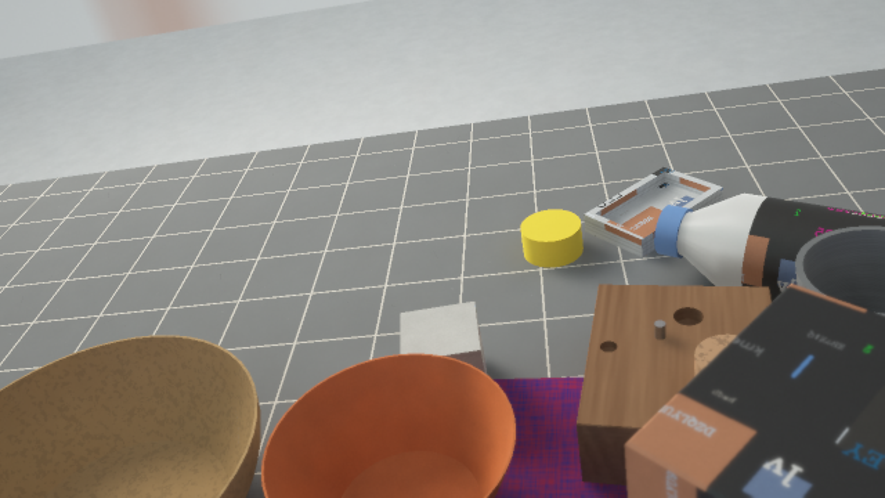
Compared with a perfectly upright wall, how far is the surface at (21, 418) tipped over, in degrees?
23°

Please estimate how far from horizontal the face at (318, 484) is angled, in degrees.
65°

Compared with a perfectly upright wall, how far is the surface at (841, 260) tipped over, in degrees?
8°

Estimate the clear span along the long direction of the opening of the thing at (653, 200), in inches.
3 inches

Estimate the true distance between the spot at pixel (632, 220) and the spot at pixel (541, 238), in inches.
3 inches

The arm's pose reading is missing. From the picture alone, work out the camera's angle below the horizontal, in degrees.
32°

